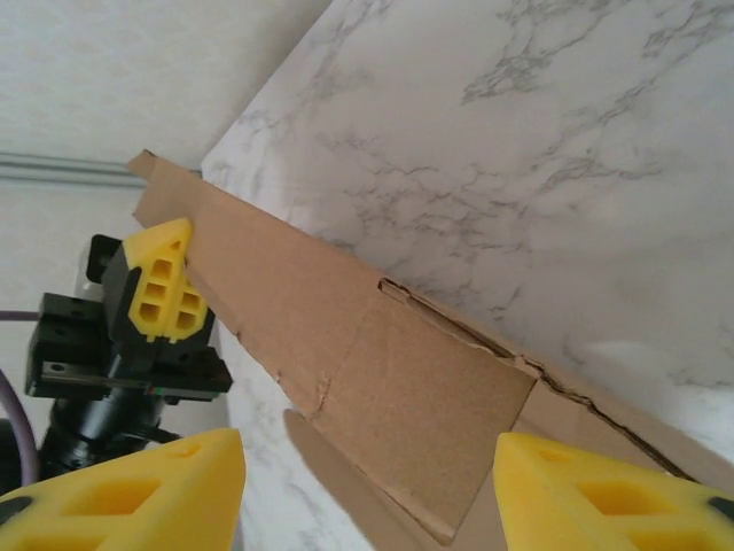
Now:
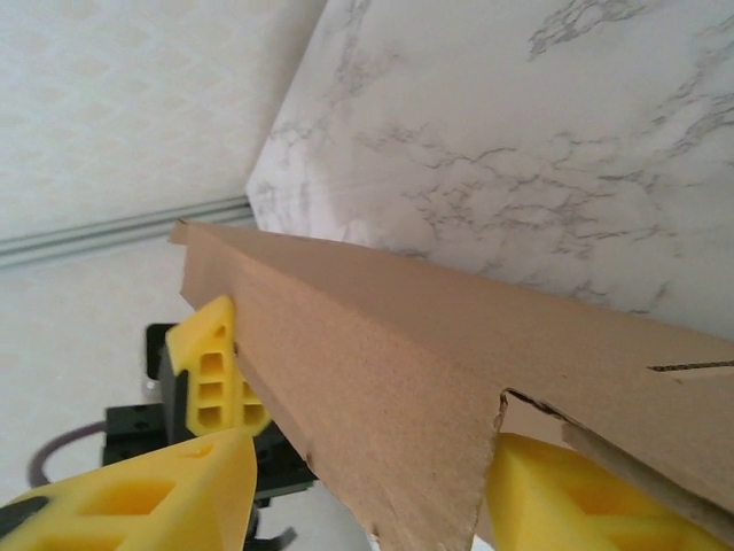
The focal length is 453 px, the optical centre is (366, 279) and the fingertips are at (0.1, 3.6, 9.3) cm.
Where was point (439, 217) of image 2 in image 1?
[370, 215]
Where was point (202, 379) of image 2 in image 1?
[151, 279]
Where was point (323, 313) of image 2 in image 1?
[277, 234]
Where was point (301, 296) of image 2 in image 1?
[259, 222]
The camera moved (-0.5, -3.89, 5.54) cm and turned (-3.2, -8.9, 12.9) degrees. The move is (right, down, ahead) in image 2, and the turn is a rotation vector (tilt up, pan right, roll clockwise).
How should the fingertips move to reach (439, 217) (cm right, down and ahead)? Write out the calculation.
Match in image 1: (370, 215)
Lens distortion: small
Without the rotation = (370, 215) rotated by (3.2, 8.9, -12.9) degrees = (423, 181)
Shift in y = 181 - 217 = -36 px
Pixels from centre = 181 - 279 = -98 px
Depth = (focal length * move down - pixels from centre * move ahead) / shift = (453 * (-3.89) - (-98) * 5.54) / (-36) = (-1762.17 - (-542.92)) / (-36) = -1219.25 / (-36) = 33.9 cm
Right of the camera = (x - centre x) * depth / focal length = (439 - 366) * 33.9 / 453 = 5.5 cm
Down from the camera = (y - centre y) * depth / focal length = (217 - 279) * 33.9 / 453 = -4.6 cm
Offset = (right, down, depth) - fingertips = (5.5, -4.6, 33.9) - (0.1, 3.6, 9.3) = (5.4, -8.2, 24.6) cm
Between the fingers? no
